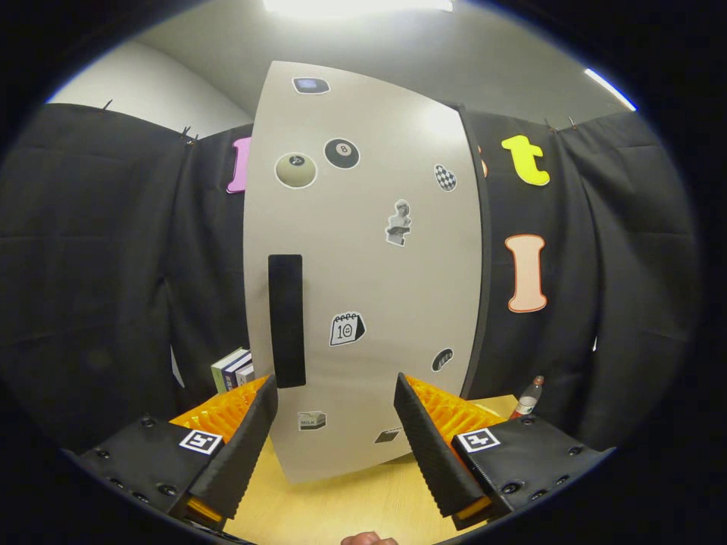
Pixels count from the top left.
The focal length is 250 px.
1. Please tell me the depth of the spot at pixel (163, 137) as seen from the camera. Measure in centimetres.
Approximately 63.5 cm.
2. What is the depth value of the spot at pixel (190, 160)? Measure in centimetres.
Depth: 75.0 cm.
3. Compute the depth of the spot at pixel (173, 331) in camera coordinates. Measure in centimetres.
It's roughly 74.6 cm from the lens.
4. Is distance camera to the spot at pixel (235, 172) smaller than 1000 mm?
yes
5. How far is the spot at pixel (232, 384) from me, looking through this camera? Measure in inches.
Looks like 20.6 in.
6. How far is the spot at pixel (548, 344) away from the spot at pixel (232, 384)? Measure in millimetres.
~1087 mm
